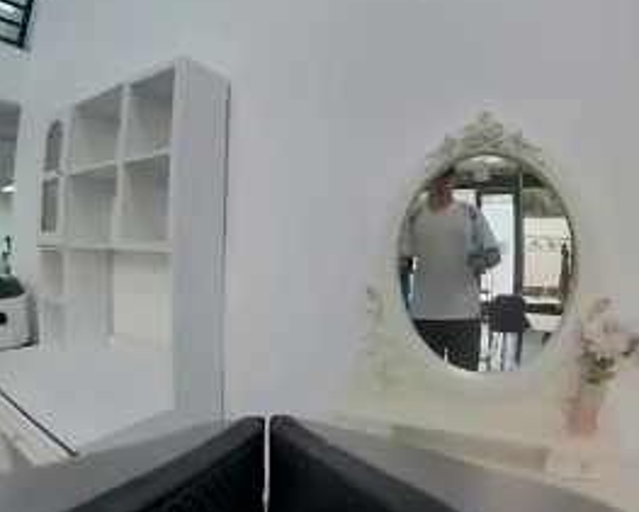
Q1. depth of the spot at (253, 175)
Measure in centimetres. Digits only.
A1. 123.9

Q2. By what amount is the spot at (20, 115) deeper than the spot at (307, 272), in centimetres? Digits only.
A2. 109.5

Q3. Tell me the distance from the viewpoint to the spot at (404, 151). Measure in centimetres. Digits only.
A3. 101.0

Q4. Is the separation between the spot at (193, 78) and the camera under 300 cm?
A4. Yes.

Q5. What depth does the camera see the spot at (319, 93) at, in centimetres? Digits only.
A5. 112.4

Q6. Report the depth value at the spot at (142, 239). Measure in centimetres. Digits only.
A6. 126.8

